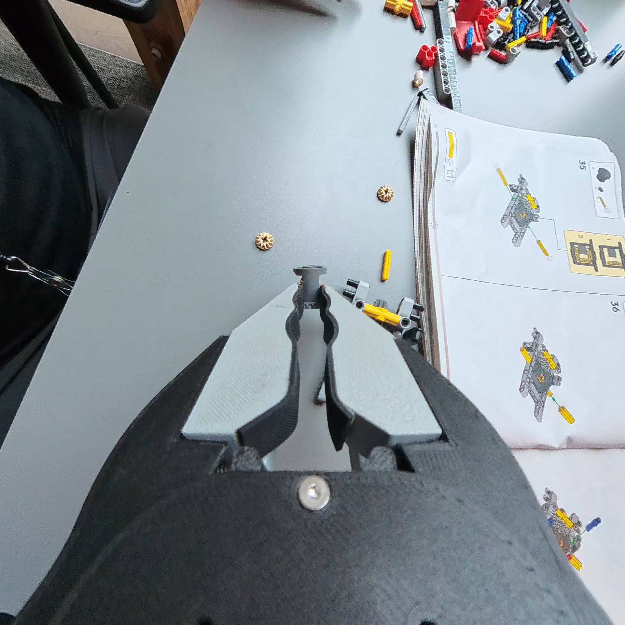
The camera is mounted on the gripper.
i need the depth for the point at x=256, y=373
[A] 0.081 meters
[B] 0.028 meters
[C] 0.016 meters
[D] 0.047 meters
A
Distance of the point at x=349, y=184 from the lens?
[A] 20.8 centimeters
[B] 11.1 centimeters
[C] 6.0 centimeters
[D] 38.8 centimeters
A
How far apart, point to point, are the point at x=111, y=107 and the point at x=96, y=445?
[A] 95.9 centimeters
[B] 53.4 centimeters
A
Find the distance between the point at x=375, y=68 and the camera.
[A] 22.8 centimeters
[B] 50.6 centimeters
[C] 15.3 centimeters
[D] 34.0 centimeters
A
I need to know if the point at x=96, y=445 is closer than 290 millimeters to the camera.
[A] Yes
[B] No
A
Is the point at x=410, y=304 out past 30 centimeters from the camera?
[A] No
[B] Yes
A
